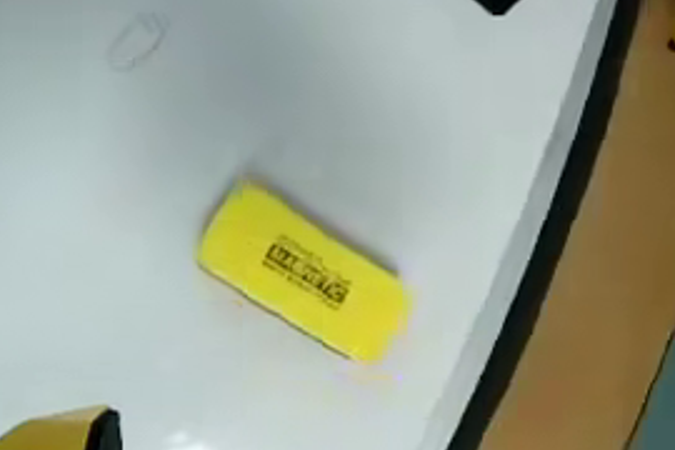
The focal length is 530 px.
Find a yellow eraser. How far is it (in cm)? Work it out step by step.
Location: (261, 248)
Edges: (216, 217), (397, 334)
Apparent size = sqrt((397 - 216)**2 + (334 - 217)**2) = 216 px
True size ~ 11.0 cm
Distance = focal length * true size / apparent size = 530 * 11.0 / 216 = 27.0 cm
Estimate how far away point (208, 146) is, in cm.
27.8
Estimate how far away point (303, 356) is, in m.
0.274
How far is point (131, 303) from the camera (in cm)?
24.6
